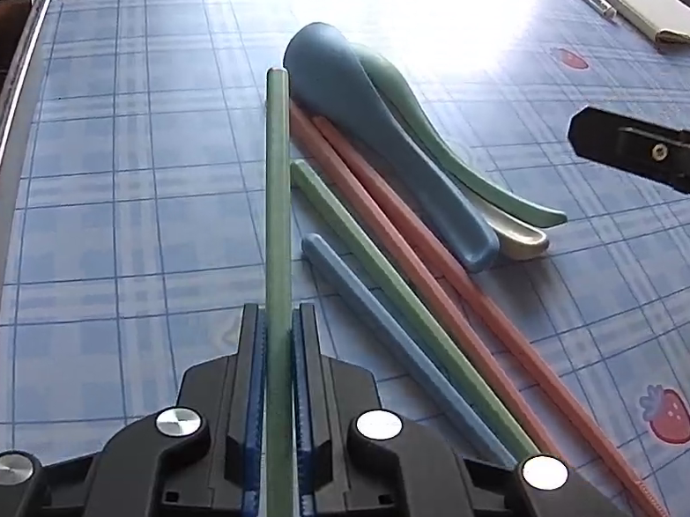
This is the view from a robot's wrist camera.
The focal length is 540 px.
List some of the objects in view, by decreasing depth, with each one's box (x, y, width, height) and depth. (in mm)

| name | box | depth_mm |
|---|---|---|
| green spoon | [352, 44, 216, 185] | 236 |
| blue spoon | [283, 23, 216, 249] | 235 |
| white spoon | [466, 191, 83, 70] | 190 |
| blue chopstick | [301, 233, 215, 234] | 187 |

